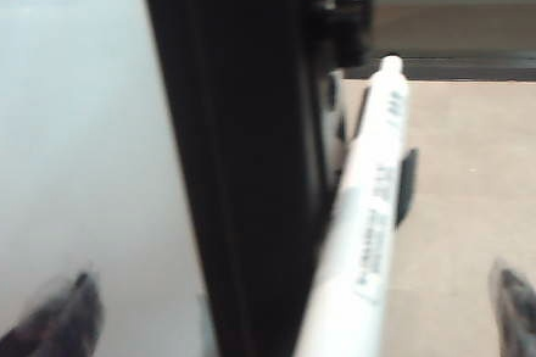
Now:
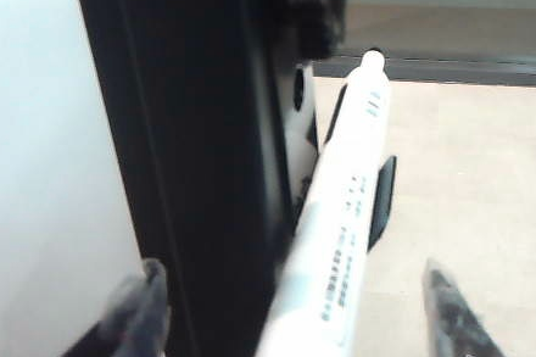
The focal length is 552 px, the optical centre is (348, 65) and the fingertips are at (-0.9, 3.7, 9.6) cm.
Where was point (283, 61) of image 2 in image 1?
[322, 69]
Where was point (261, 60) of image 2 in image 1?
[305, 68]
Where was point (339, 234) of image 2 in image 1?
[369, 215]
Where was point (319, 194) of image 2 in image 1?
[349, 184]
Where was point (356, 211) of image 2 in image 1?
[383, 196]
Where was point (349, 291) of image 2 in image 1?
[381, 261]
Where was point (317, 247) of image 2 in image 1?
[350, 228]
